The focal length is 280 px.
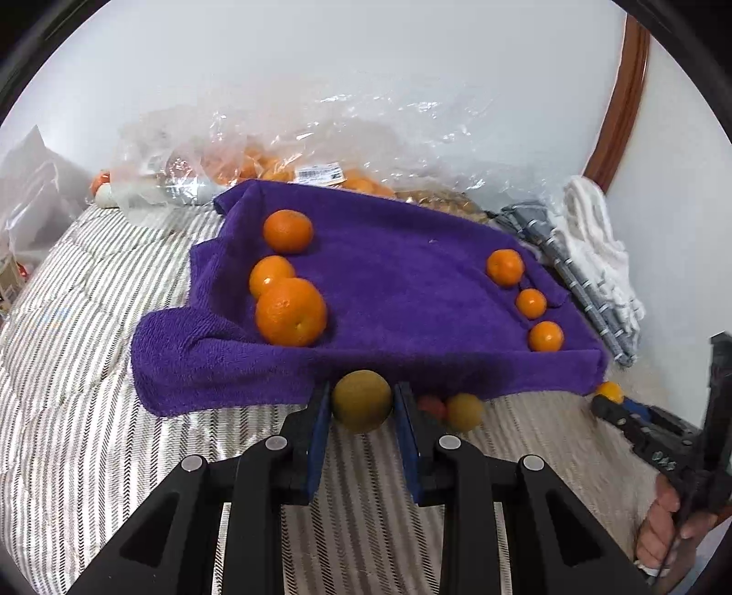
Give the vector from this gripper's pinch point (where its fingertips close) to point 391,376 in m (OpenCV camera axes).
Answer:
(0.015, -0.006, 0.005)

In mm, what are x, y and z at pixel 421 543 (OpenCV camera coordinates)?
(29, 110, 101)

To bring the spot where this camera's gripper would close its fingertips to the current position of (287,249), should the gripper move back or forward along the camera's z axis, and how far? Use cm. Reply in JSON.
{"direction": "forward", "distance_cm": 8.2}

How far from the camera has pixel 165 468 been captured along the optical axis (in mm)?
94

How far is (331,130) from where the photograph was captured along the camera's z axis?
30.5 centimetres

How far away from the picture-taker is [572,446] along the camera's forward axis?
0.523 feet

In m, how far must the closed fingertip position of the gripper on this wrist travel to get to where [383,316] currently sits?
0.079

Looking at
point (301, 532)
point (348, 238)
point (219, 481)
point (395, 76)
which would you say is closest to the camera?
point (219, 481)

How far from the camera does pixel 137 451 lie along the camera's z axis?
0.093m

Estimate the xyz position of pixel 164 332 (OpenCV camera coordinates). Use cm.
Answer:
(-8.7, 0.7, 10.2)

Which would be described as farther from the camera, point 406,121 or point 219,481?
point 406,121

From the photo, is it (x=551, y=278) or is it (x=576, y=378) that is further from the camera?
(x=551, y=278)

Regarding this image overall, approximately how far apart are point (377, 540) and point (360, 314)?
5.59 inches

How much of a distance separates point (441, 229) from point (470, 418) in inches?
9.05

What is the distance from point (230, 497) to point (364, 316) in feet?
0.482

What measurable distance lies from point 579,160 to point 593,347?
558 mm

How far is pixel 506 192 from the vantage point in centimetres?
37.6

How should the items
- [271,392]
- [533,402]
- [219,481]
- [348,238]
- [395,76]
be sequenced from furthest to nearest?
[395,76] → [348,238] → [533,402] → [271,392] → [219,481]

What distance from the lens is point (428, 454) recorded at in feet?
0.241

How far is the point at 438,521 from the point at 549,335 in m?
0.176

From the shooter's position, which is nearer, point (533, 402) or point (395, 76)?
point (533, 402)

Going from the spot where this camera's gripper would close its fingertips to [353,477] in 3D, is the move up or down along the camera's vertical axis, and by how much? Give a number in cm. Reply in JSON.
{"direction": "down", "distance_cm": 4.4}

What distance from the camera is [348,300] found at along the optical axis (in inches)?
7.94

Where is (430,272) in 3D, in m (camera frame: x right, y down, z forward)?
(0.065, -0.042, 0.259)

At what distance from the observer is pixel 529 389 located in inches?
7.41

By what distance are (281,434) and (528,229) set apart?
455 mm

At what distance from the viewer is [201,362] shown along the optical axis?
0.342 feet
